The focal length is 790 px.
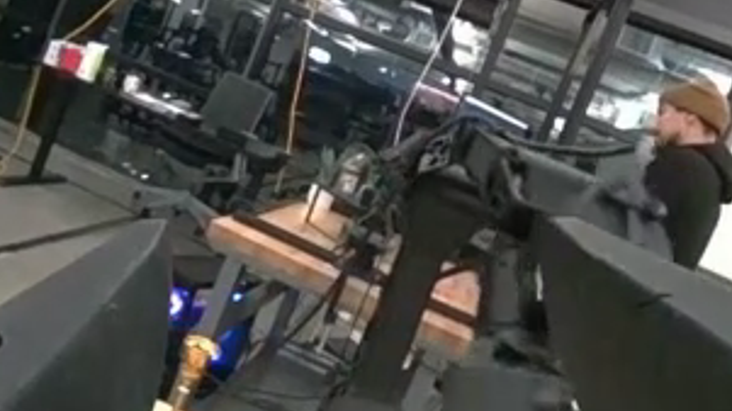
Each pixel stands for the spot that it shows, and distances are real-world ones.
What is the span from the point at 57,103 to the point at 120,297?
5.263 metres

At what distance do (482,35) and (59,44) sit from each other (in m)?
2.568

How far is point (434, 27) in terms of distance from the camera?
15.748 feet

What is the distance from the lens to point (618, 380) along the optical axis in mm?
91

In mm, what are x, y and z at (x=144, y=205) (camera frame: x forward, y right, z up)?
(5158, -1478, 1)

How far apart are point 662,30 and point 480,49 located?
105.5 cm

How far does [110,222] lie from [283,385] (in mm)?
2252

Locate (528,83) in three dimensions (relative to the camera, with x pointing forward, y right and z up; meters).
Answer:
(4.678, 0.944, 0.720)

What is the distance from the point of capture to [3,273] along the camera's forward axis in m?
3.405

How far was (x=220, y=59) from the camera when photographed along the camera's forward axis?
16.039 ft

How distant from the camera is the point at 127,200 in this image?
5.185 metres

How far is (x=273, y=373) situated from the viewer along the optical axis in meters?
2.973

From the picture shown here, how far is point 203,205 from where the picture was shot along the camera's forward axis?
4975 millimetres

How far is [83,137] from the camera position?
514.0 centimetres

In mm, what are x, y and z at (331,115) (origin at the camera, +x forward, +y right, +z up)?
(4870, -220, 563)

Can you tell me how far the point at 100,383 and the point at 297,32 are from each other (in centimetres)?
490.9

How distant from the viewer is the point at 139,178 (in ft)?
16.949
